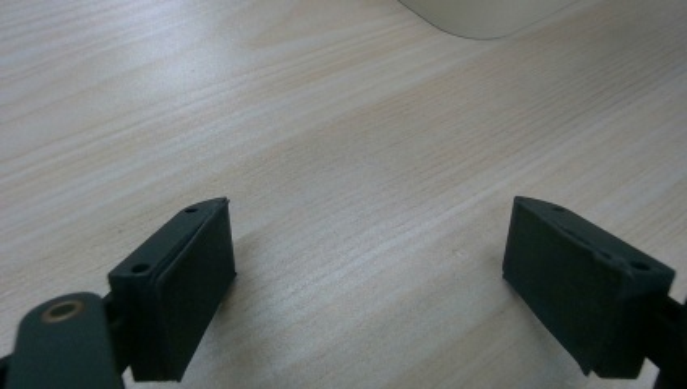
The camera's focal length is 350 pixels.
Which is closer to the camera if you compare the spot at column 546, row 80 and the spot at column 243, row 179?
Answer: the spot at column 243, row 179
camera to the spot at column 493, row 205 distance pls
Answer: ~11.9 cm
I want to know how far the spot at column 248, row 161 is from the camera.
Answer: ~12.6 cm
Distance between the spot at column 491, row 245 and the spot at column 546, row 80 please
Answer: ~8.3 cm
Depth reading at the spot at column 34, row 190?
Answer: ~11.9 cm
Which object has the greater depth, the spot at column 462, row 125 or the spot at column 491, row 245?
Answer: the spot at column 462, row 125
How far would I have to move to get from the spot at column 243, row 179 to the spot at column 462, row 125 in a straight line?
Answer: ~8.4 cm
